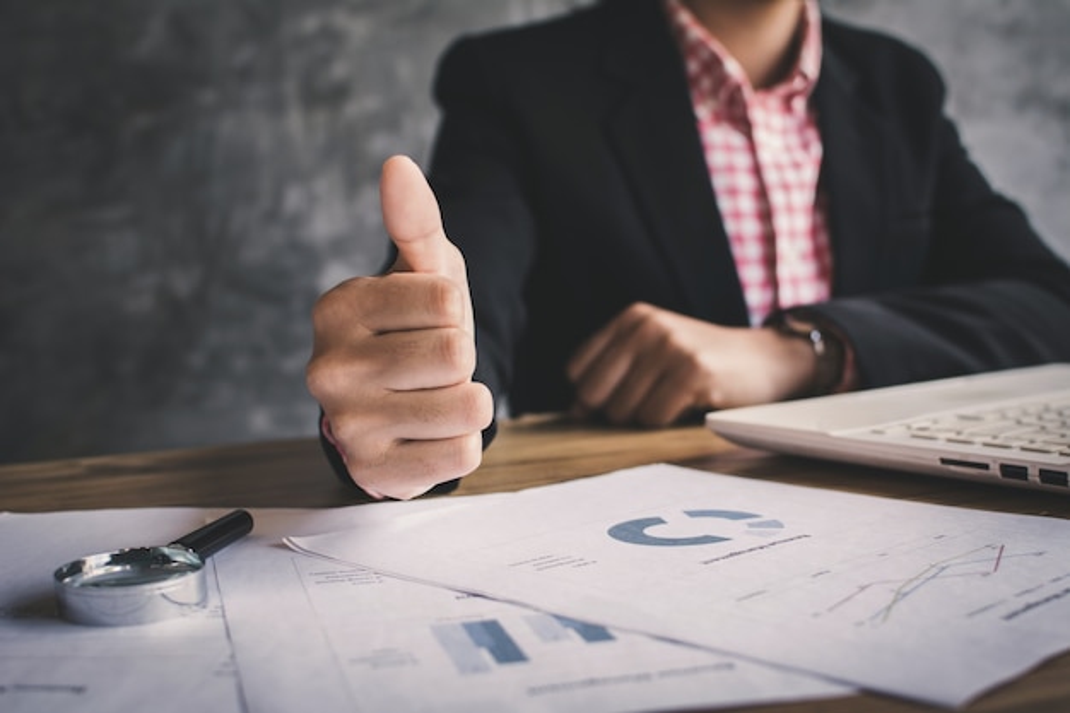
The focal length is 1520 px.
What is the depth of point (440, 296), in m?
0.847
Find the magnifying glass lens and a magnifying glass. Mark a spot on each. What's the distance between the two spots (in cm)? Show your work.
Magnifying glass lens: pixel (132, 568), depth ≈ 70.3 cm
Magnifying glass: pixel (146, 577), depth ≈ 69.2 cm
Gap across the image ≈ 0.9 cm
Depth gap = 70.3 − 69.2 = 1.1 cm
Distance = √(gap across the image² + depth gap²) = √(0.9² + 1.1²) = 1.4 cm
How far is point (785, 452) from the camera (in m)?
0.982
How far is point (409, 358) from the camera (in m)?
0.846
